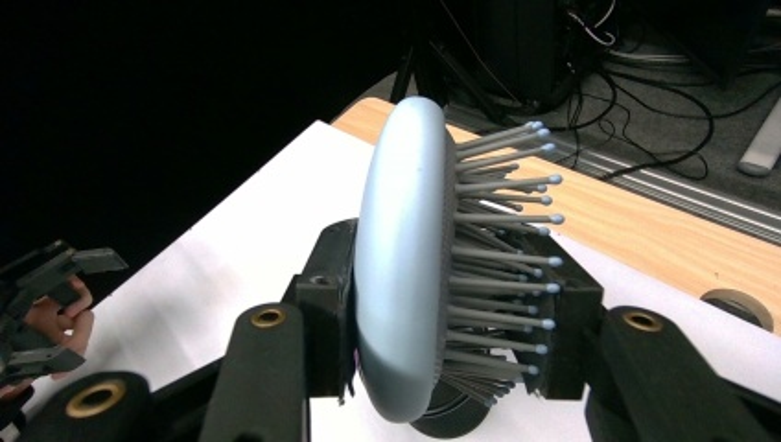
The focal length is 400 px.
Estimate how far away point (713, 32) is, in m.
1.143
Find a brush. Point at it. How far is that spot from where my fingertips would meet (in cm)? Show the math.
Where the fingertips would meet: at (421, 244), depth: about 11.2 cm
Brush: at (426, 266), depth: about 7.1 cm
Forward = object depth - fingertip depth = 7.1 - 11.2 = -4.1 cm
Right of the fingertips: about -0.2 cm
Down from the fingertips: about 0.1 cm
Straight-line distance = sqrt(forward^2 + right^2 + down^2) = sqrt((-4.1)^2 + (-0.2)^2 + 0.1^2) = 4.1 cm
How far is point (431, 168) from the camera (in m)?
0.076
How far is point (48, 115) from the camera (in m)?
0.843
